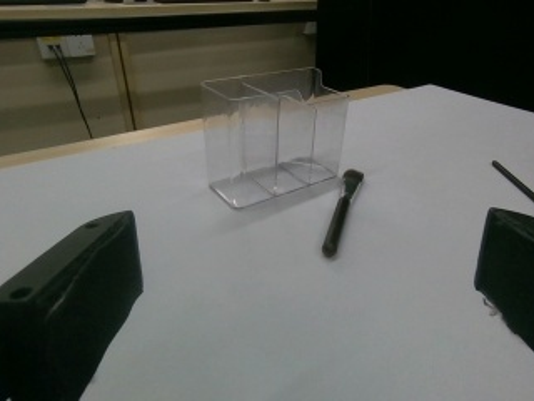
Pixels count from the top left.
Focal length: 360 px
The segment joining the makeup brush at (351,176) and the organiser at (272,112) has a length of 11.8 centimetres.
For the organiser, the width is 13.4 centimetres.
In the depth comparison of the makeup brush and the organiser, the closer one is the organiser.
